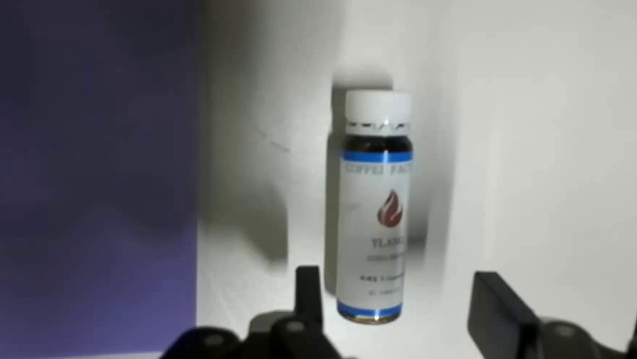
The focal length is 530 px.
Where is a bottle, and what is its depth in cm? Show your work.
Pixel: (373, 218)
Endpoints: (365, 322), (381, 90)
Size in the image = sqrt((381 - 365)**2 + (322 - 90)**2) = 233 px
Real size ~ 8.0 cm
Depth = focal length * real size / size in the image = 530 * 8.0 / 233 = 18.2 cm
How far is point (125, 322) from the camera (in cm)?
18.8
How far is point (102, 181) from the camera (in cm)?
17.1
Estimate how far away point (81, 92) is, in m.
0.16
